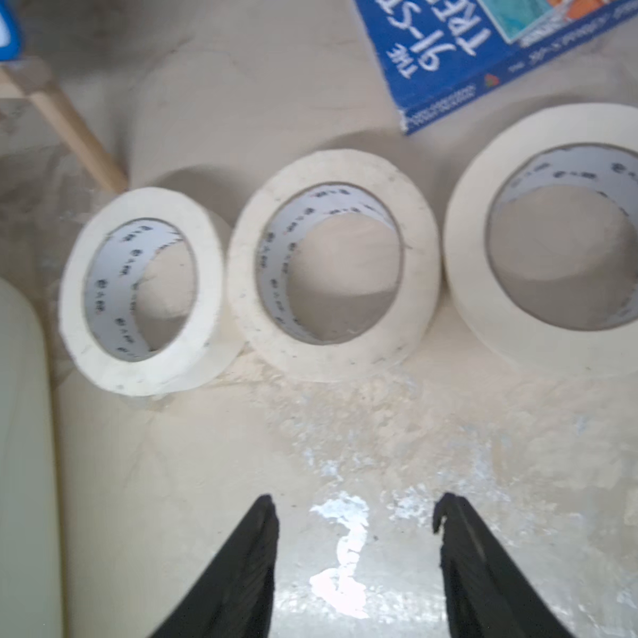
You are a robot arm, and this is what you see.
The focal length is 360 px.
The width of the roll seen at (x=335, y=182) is 4 inches.
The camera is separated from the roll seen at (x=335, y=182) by 7 inches.
